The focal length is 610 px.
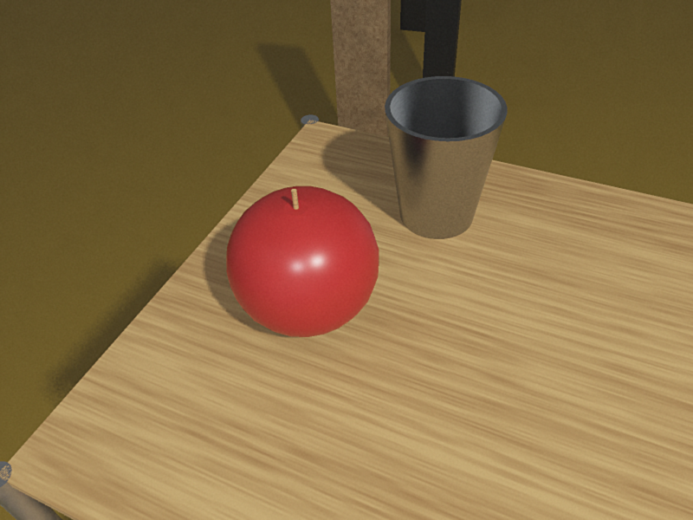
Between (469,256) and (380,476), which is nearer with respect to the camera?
(380,476)

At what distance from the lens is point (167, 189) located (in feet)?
7.709

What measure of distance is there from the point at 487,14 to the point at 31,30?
2542mm

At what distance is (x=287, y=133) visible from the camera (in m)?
2.586

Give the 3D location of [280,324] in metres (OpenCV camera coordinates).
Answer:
(-0.031, 0.030, 0.285)

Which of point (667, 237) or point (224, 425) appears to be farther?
point (667, 237)

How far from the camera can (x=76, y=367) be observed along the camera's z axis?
1.776 m

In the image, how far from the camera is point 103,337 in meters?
1.851

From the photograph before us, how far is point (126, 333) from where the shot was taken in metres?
0.325

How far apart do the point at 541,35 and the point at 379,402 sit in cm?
322.0

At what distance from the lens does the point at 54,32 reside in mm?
3386

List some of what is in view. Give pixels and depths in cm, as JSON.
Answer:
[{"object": "cup", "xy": [442, 165], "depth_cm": 31.7}]

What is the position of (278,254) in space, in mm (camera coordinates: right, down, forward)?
(-30, -3, 271)

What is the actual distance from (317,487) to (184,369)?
9.4cm

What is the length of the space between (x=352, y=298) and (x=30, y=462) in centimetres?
16.4

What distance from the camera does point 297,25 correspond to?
3.314m

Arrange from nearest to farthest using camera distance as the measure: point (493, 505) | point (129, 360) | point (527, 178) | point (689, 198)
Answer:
point (493, 505)
point (129, 360)
point (527, 178)
point (689, 198)

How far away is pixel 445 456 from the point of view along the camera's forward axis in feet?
0.882
